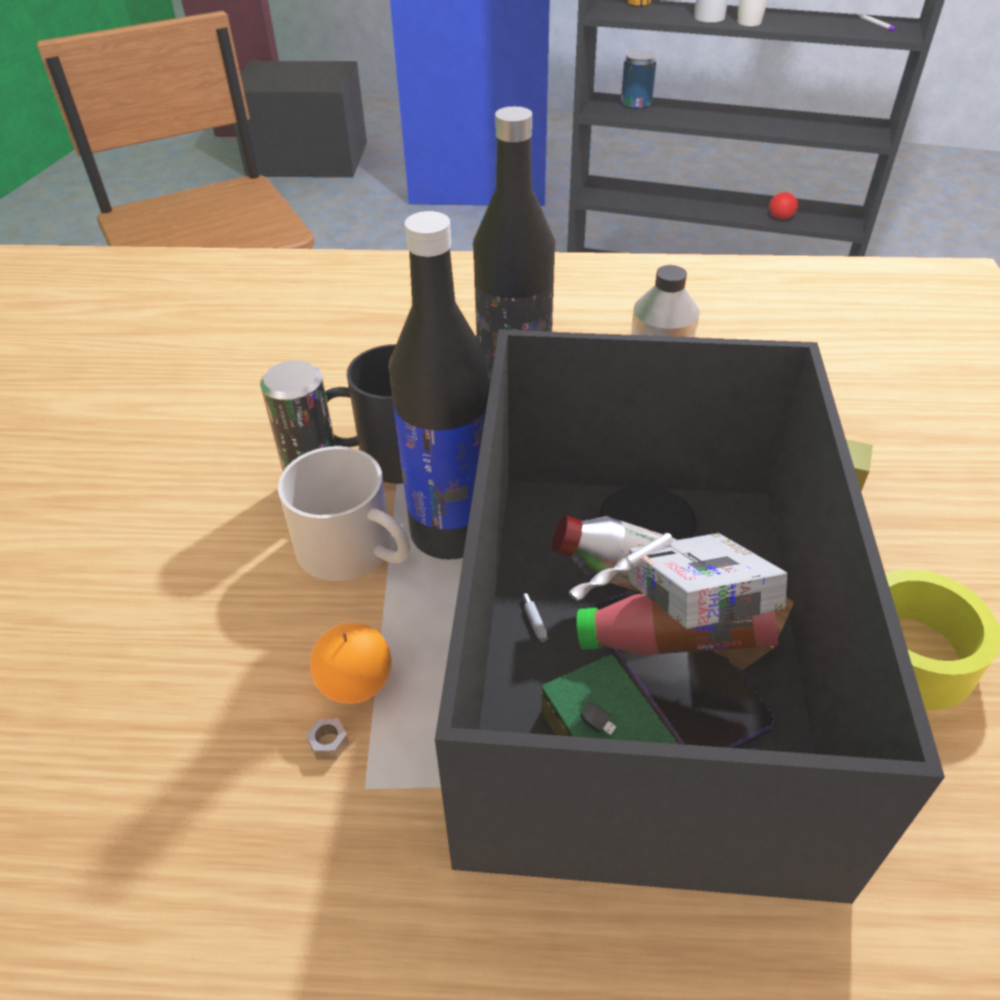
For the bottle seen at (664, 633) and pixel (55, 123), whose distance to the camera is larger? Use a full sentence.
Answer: Ranking the bottle seen at (664, 633) and pixel (55, 123) by depth, the farther comes out as pixel (55, 123).
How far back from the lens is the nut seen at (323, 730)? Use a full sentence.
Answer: The estimated depth of the nut seen at (323, 730) from the camera is 64.3 centimetres.
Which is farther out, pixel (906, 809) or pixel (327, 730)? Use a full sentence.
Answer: Looking at pixel (906, 809) and pixel (327, 730), the one further back is pixel (327, 730).
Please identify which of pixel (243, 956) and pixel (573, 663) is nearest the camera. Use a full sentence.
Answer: When pixel (243, 956) and pixel (573, 663) are compared by distance to the camera, the closer is pixel (243, 956).
